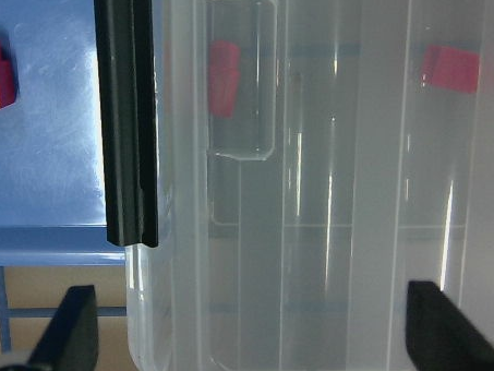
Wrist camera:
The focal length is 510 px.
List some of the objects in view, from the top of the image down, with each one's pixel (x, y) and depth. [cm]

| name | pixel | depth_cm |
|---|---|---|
| red toy block | [444, 67] | 41.8 |
| red toy block | [224, 76] | 38.9 |

